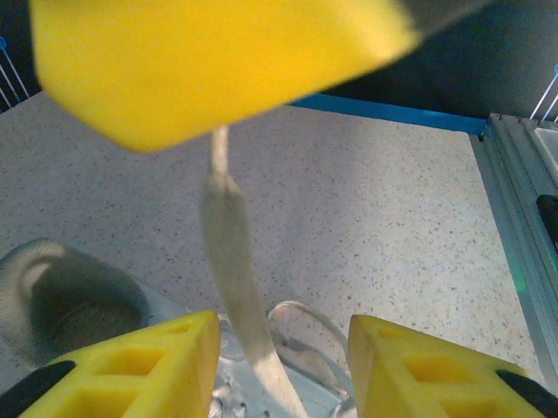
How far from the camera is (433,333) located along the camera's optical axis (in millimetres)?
284

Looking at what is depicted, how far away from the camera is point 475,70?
0.535m

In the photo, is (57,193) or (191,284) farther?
(57,193)

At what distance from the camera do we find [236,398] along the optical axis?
0.567 ft

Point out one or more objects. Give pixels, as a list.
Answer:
- lace [231, 261]

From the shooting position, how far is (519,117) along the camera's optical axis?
56.3 cm

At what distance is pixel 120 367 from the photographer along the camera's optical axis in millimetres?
70

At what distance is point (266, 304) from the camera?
0.977ft

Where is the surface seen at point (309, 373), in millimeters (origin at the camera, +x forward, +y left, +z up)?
(256, -24, -125)

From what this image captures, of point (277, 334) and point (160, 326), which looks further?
point (277, 334)

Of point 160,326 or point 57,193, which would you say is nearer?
point 160,326

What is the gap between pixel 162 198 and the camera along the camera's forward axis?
0.391 m

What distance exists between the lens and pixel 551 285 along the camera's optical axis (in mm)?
325

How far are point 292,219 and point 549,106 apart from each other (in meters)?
0.487

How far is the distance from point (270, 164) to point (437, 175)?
0.219m

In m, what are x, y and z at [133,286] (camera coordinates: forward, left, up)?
(0.206, 0.088, -0.048)

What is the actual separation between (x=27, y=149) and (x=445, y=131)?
60.2 cm

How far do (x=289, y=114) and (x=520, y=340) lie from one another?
16.37 inches
